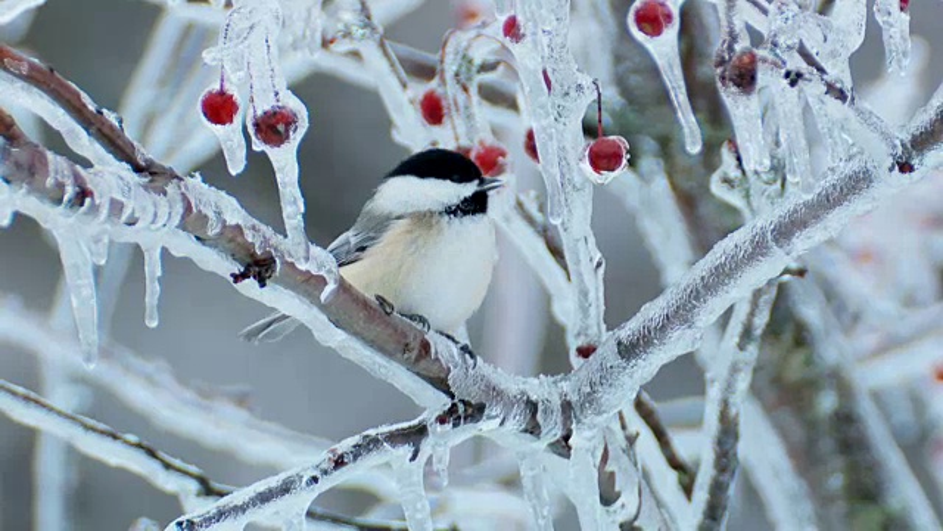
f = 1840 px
Looking at this picture, how long is the black-capped chickadee at pixel x=419, y=244 (inches)? Round it. Tell me briefly. Roughly 5 inches.
Camera distance of the black-capped chickadee at pixel x=419, y=244 (inches)? Round it. Tell me briefly. About 29 inches from the camera.
More than 5.7 inches wide: is that true of the black-capped chickadee at pixel x=419, y=244? Write 1 for yes and 0 for no. 0
